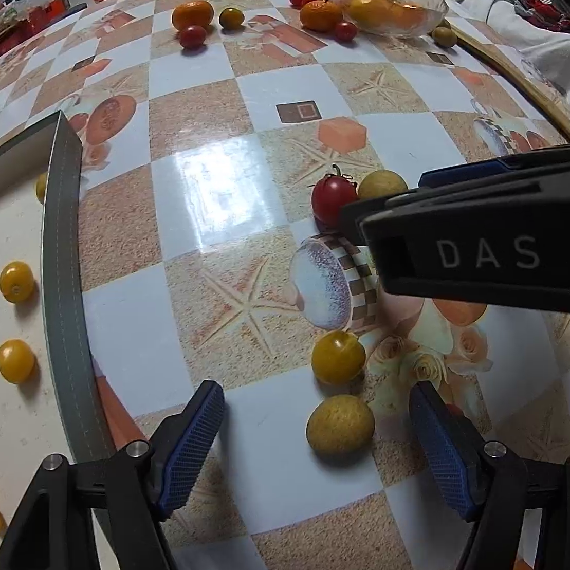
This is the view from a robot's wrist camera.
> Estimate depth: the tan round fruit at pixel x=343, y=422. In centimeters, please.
10.9 centimeters
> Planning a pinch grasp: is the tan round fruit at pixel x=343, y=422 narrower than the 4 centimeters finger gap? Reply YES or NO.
YES
